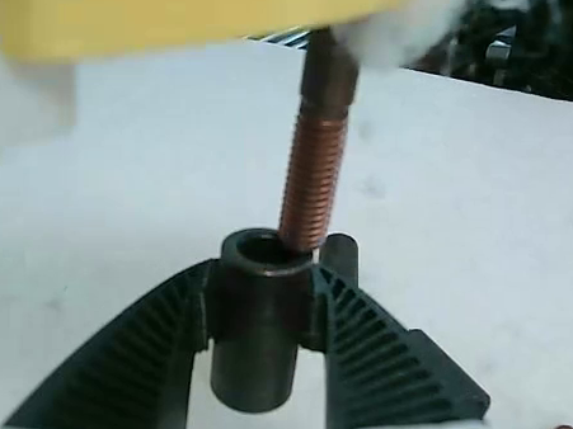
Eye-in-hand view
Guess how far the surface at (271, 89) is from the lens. about 48.4 cm
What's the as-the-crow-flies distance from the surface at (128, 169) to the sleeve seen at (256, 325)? about 27.7 cm
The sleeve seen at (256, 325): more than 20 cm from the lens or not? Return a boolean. false
